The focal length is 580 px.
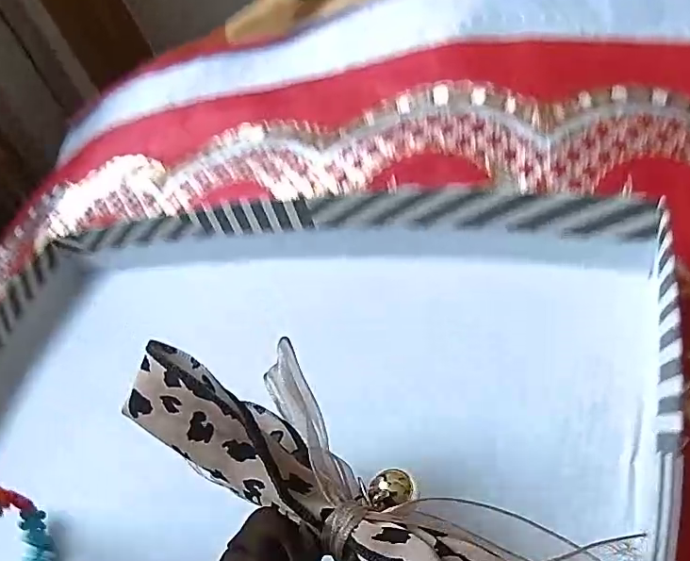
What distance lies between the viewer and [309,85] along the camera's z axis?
0.334 meters

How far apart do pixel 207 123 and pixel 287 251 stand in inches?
5.18

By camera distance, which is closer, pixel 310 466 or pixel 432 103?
pixel 310 466

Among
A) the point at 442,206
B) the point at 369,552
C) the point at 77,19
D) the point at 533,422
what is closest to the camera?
the point at 369,552

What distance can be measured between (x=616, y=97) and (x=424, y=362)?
164 mm

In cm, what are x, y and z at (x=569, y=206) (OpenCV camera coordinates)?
(8.1, -3.1, 20.4)

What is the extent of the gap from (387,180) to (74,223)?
0.742 ft

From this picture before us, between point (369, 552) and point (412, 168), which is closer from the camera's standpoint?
point (369, 552)

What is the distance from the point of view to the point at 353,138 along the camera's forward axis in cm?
29.2

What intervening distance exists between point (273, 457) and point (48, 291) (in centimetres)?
25.4

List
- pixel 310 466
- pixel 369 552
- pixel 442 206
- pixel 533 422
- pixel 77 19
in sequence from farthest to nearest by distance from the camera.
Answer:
pixel 77 19, pixel 442 206, pixel 533 422, pixel 310 466, pixel 369 552

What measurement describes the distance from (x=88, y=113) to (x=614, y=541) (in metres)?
0.472

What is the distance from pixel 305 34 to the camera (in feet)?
1.170

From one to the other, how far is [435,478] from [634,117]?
0.633 feet

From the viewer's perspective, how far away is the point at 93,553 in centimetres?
19.2

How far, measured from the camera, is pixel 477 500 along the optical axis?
0.532ft

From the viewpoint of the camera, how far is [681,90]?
243 mm

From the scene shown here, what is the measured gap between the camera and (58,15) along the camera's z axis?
0.606 meters

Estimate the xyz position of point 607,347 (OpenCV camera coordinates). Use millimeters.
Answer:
(91, 19, 189)

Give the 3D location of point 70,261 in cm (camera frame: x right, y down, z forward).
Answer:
(-16.8, -2.0, 33.3)

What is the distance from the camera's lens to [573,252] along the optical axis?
0.707ft

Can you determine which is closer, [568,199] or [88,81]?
[568,199]

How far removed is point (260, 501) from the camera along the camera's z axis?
131 mm
